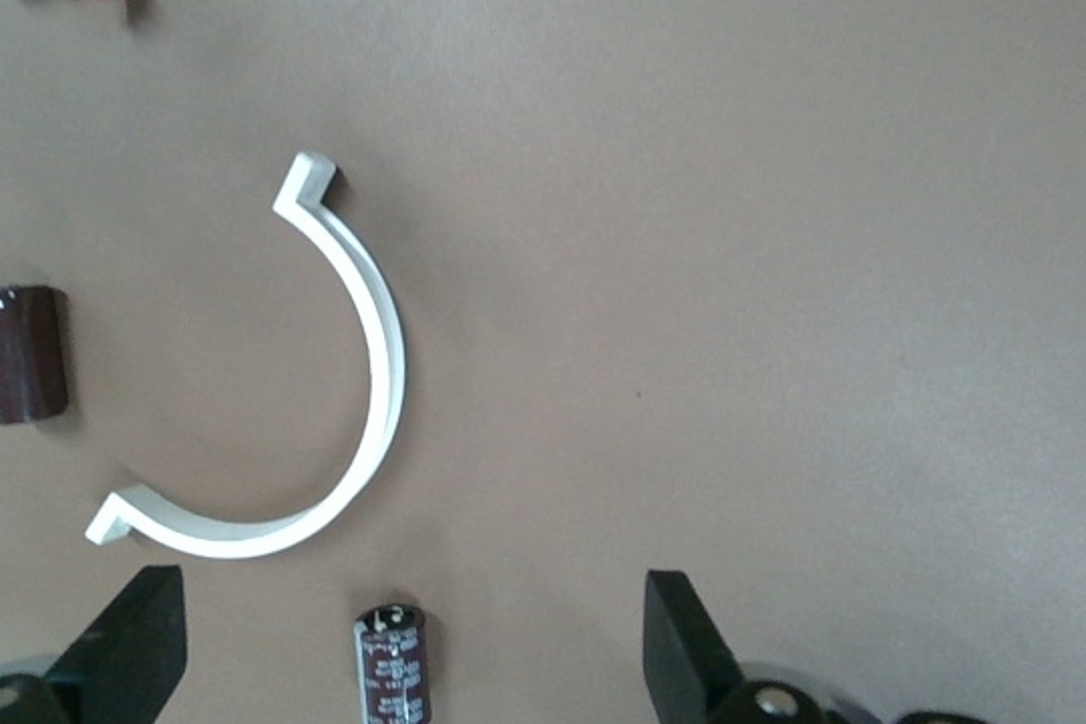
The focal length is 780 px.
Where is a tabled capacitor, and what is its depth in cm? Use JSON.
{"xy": [391, 674], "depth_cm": 31.9}
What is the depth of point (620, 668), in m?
0.326
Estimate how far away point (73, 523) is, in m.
0.377
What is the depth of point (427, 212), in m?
0.324
